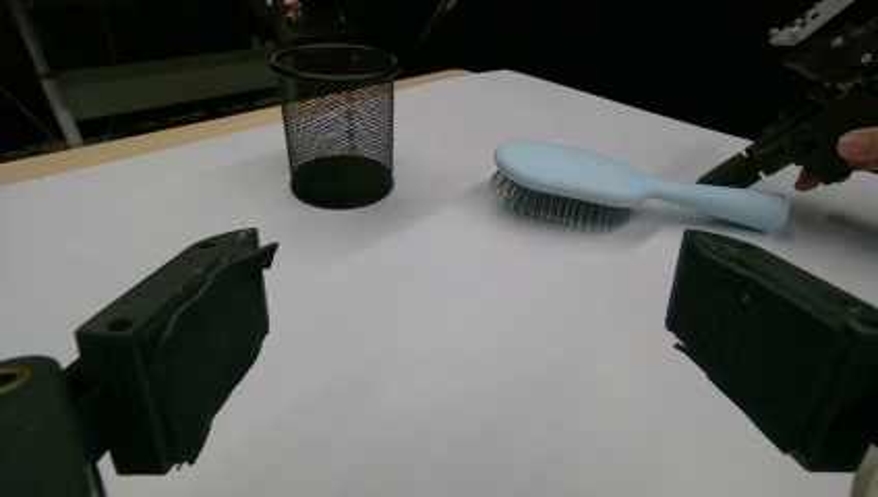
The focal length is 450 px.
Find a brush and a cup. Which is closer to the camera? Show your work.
Brush: at (566, 185), depth: about 32.2 cm
Cup: at (336, 77), depth: about 28.0 cm
Depths: 28.0 < 32.2
Closer to the camera: cup
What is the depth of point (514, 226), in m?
0.337
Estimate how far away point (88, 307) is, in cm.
24.1
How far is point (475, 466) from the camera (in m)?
0.185
